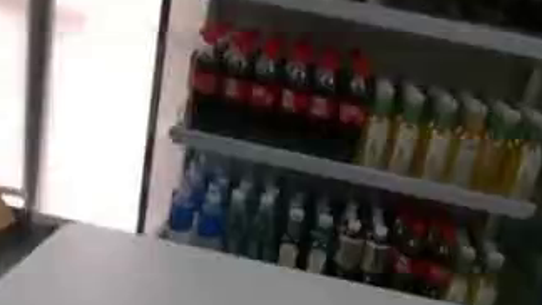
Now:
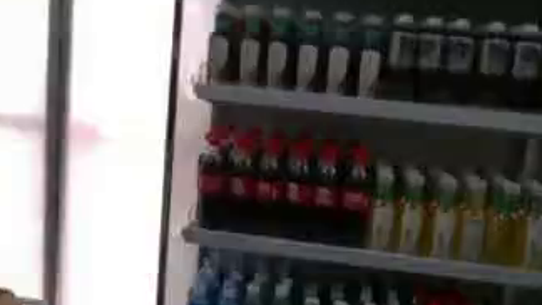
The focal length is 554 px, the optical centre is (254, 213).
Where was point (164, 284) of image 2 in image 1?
[149, 183]
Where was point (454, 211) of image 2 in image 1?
[450, 134]
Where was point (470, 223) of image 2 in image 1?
[465, 148]
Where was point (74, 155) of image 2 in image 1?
[59, 39]
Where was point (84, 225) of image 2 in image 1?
[67, 117]
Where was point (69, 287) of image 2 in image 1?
[50, 179]
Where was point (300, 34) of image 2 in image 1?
out of view
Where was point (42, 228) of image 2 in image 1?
[23, 117]
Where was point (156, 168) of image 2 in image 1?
[145, 63]
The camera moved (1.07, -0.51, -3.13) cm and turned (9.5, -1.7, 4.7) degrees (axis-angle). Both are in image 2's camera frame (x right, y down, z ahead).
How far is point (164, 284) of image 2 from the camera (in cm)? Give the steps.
Same point in image 1: (149, 183)
Lens distortion: small
Corrected for the turn = (149, 183) rotated by (-9.5, 1.7, -4.7) degrees = (167, 283)
Parallax in x = 167 - 164 = 3 px, too small to triangulate
Depth by eye: about 134.5 cm
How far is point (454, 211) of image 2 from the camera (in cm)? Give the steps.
Same point in image 1: (450, 134)
Lens distortion: small
Corrected for the turn = (450, 134) rotated by (-9.5, 1.7, -4.7) degrees = (463, 210)
Parallax in x = 463 - 454 = 9 px, too small to triangulate
Depth by eye: about 132.9 cm
